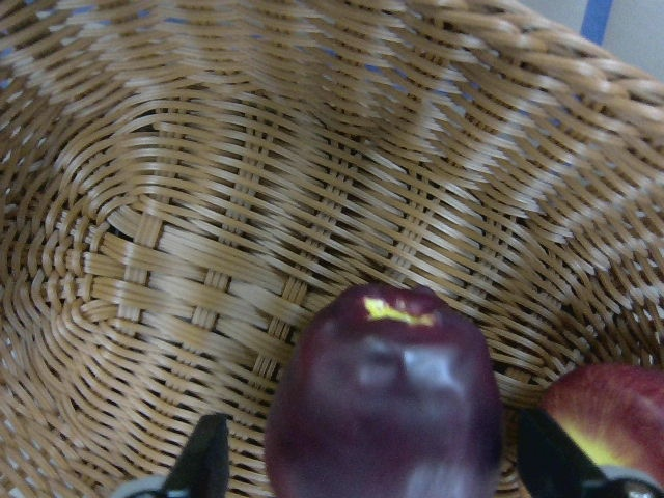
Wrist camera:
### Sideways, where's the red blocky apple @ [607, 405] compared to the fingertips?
Around 3.1 inches right.

